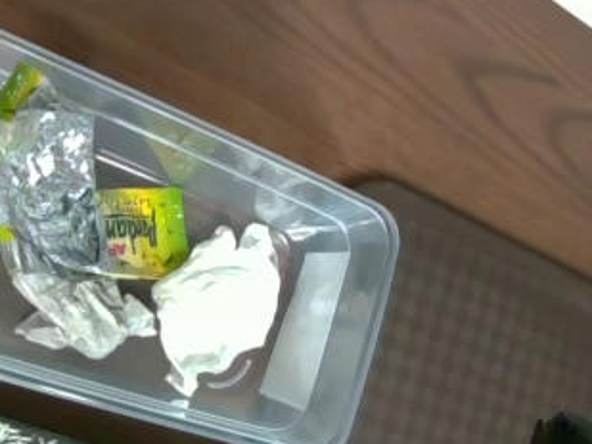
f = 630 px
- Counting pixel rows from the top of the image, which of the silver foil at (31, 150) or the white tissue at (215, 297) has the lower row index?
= the silver foil
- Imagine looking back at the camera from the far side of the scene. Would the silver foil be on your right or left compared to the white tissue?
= right
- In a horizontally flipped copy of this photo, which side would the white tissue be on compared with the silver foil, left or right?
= left
